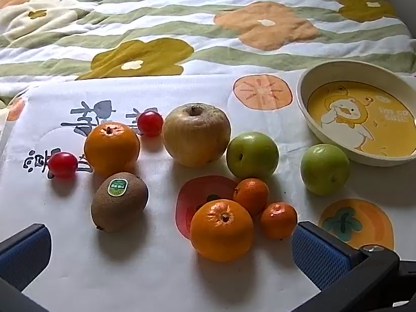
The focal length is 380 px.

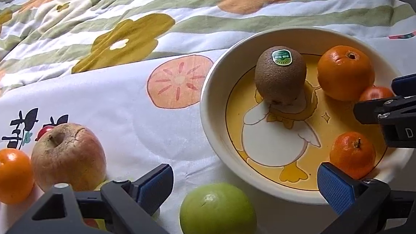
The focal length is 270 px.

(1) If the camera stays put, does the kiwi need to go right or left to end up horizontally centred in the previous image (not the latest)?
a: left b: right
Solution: b: right
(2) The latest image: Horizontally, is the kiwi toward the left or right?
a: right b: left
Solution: a: right
